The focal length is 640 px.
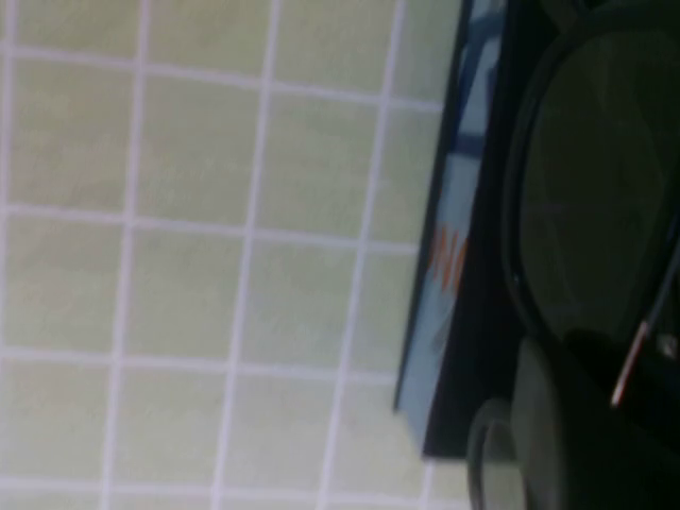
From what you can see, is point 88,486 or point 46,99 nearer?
point 46,99

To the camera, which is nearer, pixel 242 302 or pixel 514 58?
pixel 514 58

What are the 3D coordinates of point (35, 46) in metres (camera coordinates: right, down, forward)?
(-0.092, -0.068, 0.199)

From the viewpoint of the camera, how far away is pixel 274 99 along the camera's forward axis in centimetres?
21.0

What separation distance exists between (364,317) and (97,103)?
4.45 inches

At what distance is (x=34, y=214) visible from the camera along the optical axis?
0.687 feet

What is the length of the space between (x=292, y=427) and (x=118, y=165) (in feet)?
0.362

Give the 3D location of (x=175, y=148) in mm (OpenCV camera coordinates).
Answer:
(-52, -39, 210)

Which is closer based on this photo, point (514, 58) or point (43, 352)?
point (514, 58)

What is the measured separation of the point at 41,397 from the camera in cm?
22.4

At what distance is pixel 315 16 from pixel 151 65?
0.054m

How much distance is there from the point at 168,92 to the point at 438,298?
0.109 m

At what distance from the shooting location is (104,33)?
0.200 meters

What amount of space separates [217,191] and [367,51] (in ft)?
0.220

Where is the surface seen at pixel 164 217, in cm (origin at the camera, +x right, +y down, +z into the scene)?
(-5.8, -1.7, 21.4)

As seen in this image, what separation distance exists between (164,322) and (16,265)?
0.050 meters

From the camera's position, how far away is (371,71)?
0.212 metres

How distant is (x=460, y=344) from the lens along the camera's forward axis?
0.648 ft

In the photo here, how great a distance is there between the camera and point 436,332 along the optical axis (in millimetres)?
208

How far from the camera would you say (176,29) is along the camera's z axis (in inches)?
7.95

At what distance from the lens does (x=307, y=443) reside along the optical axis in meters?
0.240
